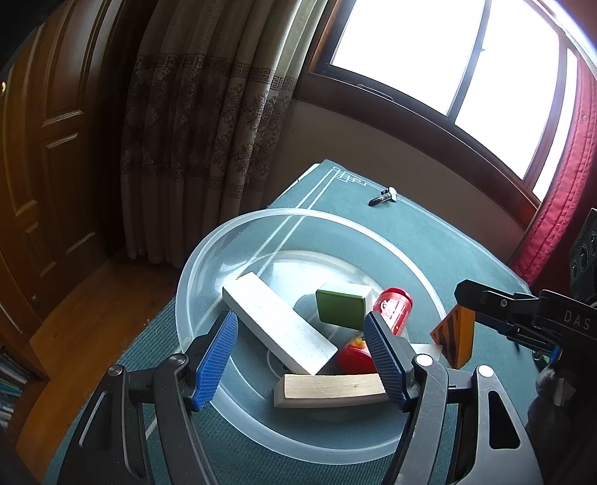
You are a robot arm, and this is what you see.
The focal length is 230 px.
depth to point 362,306 - 14.6 cm
estimated depth of point 359,369 - 13.5 cm
range to point 291,126 - 71.6 cm
camera range to point 406,315 - 17.0 cm
point 375,440 depth (from camera) - 11.1 cm
point 462,260 or point 359,422 in front - Point 359,422
